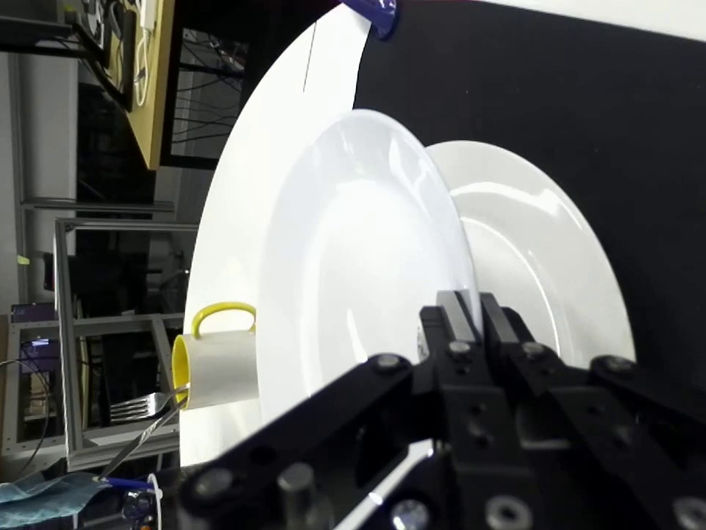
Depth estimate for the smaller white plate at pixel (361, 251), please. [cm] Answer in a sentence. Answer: Seen from the camera, the smaller white plate at pixel (361, 251) lies at a depth of 24.6cm.
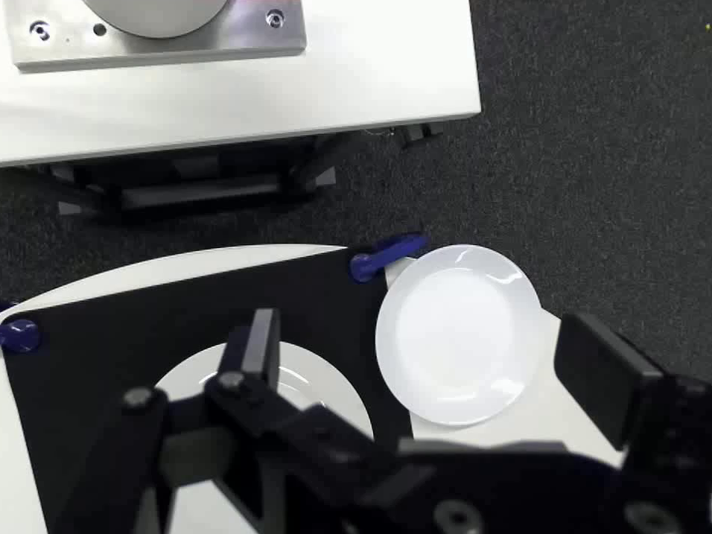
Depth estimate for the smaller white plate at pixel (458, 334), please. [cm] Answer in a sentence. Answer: Seen from the camera, the smaller white plate at pixel (458, 334) lies at a depth of 55.8cm.
